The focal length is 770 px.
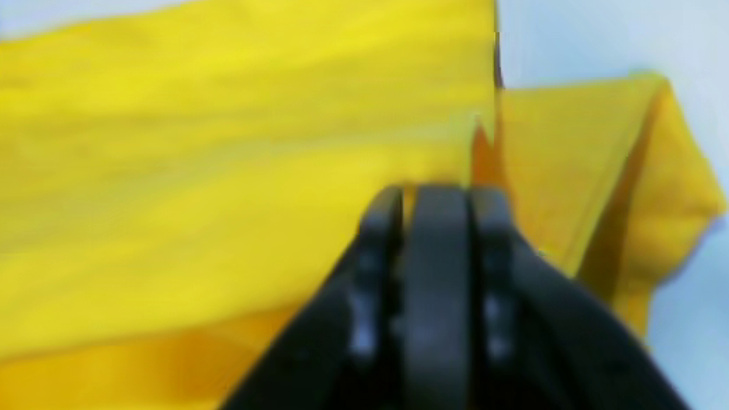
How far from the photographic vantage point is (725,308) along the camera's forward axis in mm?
221

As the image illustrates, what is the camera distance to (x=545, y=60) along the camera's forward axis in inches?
9.77

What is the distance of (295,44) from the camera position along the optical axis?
26.6 cm

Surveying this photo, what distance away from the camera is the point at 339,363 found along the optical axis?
0.084 metres

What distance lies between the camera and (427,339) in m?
0.088

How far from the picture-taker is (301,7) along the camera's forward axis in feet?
0.881

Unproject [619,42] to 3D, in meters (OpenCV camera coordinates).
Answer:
(0.081, -0.051, 0.244)

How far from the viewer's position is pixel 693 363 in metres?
0.219

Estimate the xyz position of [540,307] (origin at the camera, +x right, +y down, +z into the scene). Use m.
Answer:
(0.021, 0.012, 0.090)

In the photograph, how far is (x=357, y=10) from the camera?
0.264 m
